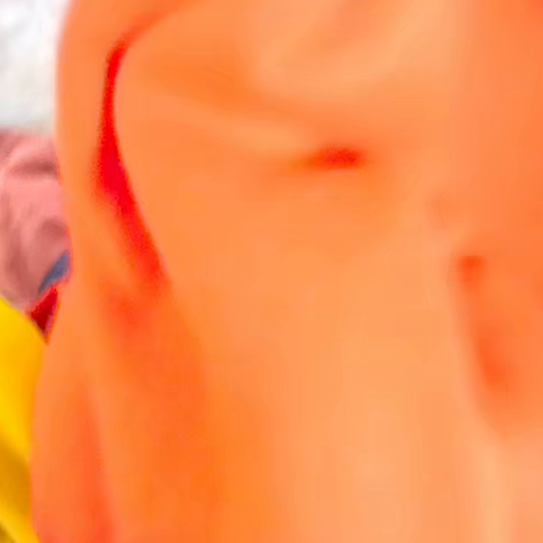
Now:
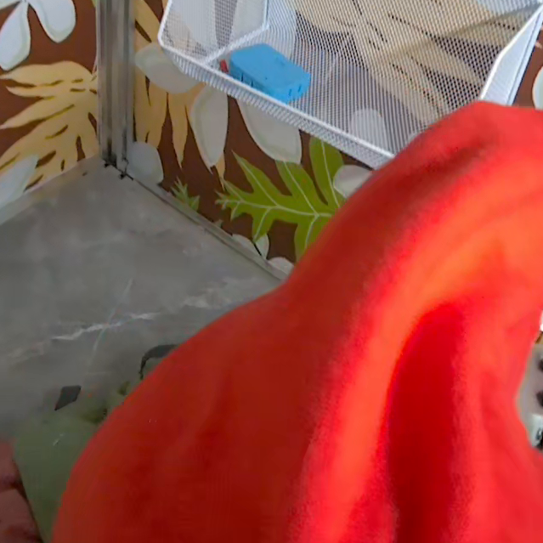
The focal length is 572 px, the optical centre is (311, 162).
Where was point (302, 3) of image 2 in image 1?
out of view
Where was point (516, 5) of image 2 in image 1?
out of view
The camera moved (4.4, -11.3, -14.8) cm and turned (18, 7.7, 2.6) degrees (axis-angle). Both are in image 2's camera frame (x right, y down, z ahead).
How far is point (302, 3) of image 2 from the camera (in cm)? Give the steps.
Match in image 1: out of view, so can't triangulate
Estimated depth ≈ 55.1 cm
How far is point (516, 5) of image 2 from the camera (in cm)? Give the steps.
Match in image 1: out of view, so can't triangulate
Estimated depth ≈ 43.8 cm
